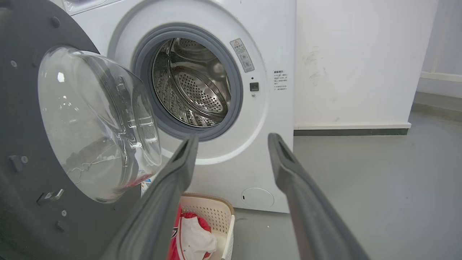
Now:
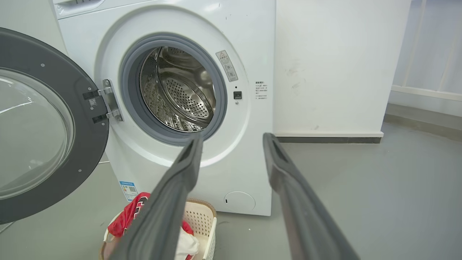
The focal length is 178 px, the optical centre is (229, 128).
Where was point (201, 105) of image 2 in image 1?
[215, 99]
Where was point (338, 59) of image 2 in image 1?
[361, 44]
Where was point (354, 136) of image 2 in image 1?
[379, 128]
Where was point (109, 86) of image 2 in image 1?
[122, 82]
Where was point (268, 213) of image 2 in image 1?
[287, 211]
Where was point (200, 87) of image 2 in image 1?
[213, 81]
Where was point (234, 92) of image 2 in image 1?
[251, 84]
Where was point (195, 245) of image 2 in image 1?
[213, 242]
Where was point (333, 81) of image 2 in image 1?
[356, 69]
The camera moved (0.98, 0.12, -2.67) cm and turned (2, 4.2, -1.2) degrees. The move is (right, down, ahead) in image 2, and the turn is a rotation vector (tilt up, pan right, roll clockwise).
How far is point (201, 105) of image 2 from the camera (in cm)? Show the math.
Same point in image 1: (215, 99)
Lens distortion: small
With the camera's turn undone = (215, 99) rotated by (-2, -4.2, 1.2) degrees = (202, 105)
Shift in x = 202 - 201 = 1 px, too small to triangulate
Estimated depth ~ 93.7 cm
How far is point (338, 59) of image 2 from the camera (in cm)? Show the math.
Same point in image 1: (361, 44)
Lens distortion: small
With the camera's turn undone = (361, 44) rotated by (-2, -4.2, 1.2) degrees = (342, 58)
Shift in x = 342 - 338 = 4 px, too small to triangulate
Estimated depth ~ 91.5 cm
